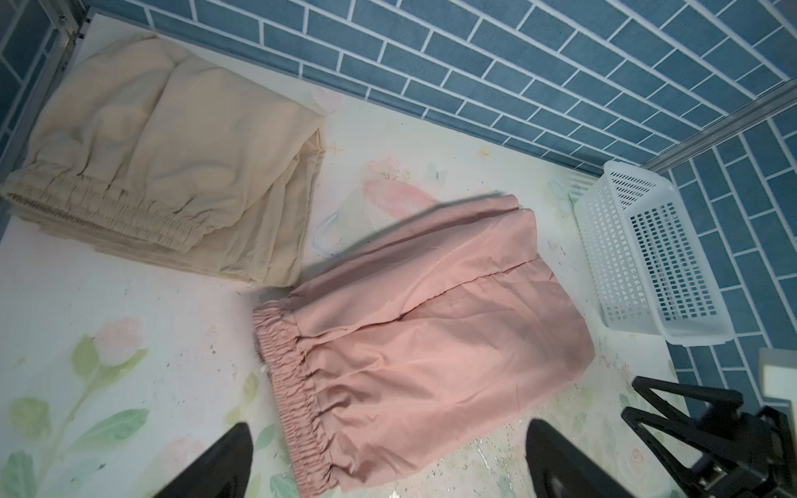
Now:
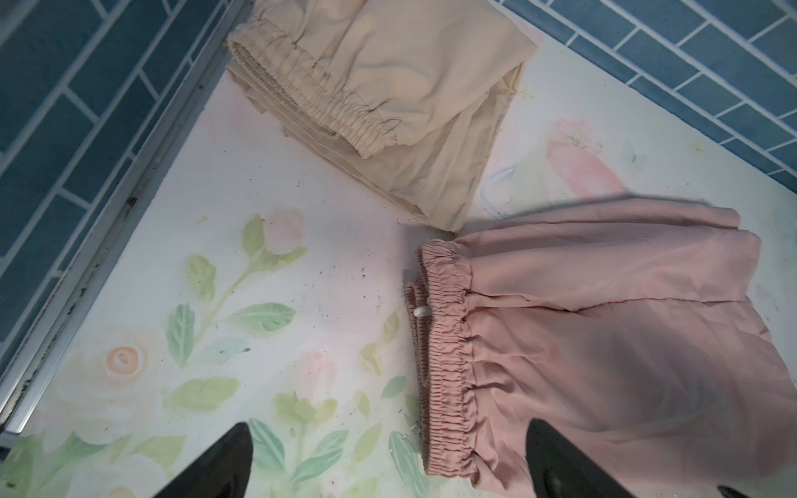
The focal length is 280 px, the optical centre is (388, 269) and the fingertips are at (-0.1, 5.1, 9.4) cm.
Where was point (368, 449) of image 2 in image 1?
out of view
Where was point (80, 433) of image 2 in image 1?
out of view
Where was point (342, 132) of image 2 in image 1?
[152, 239]
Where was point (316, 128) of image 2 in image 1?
[130, 238]
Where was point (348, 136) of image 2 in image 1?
[159, 241]
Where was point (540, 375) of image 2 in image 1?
[378, 379]
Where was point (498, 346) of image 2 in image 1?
[334, 372]
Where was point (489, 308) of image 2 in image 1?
[322, 344]
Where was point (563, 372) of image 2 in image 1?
[399, 368]
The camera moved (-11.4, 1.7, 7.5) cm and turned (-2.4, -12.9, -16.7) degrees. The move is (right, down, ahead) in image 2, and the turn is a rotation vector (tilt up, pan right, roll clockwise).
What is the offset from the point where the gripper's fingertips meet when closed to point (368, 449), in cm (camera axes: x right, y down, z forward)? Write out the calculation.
In image 1: out of view, so can't triangulate
Depth by eye ≈ 26.2 cm
Right of the camera ≈ -1.8 cm
Down from the camera ≈ 15.7 cm
From the fingertips = (right, down, depth) - fingertips = (-1.8, 15.7, 26.2) - (-0.1, 5.1, 9.4) = (-1.7, 10.6, 16.8) cm
If I closed now, would that point be between the fingertips? no
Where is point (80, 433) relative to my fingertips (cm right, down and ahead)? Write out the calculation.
In image 1: out of view, so can't triangulate
Depth by eye ≈ 20.8 cm
Right of the camera ≈ -23.1 cm
Down from the camera ≈ 11.3 cm
From the fingertips = (right, down, depth) - fingertips = (-23.1, 11.3, 20.8) - (-0.1, 5.1, 9.4) = (-23.0, 6.2, 11.4) cm
If I closed now, would that point be between the fingertips? no
